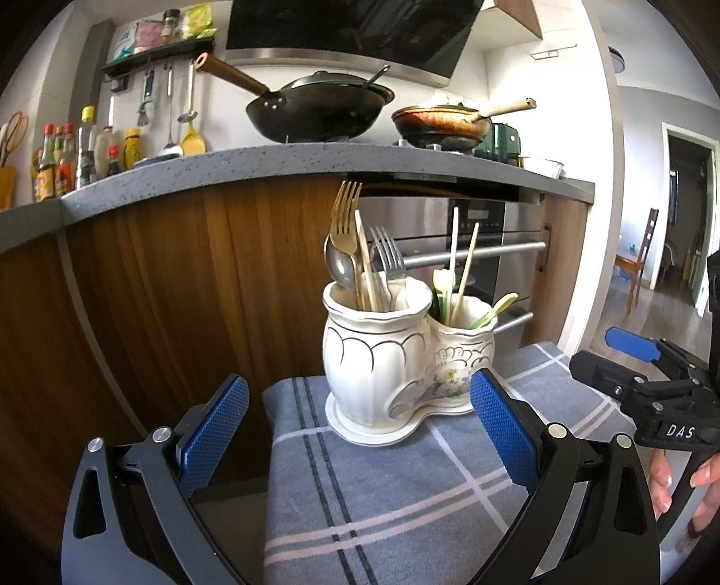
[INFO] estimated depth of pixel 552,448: 54 mm
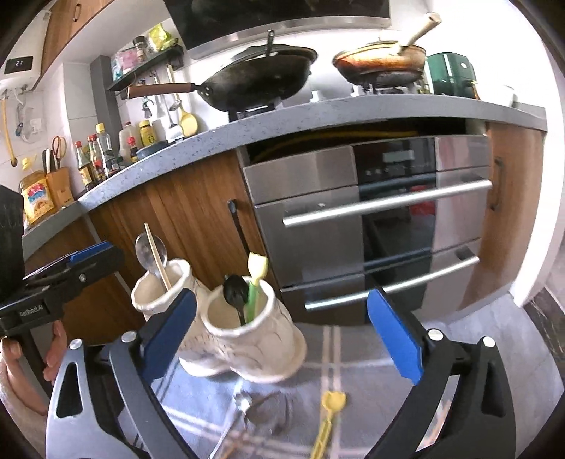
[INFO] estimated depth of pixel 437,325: 222 mm
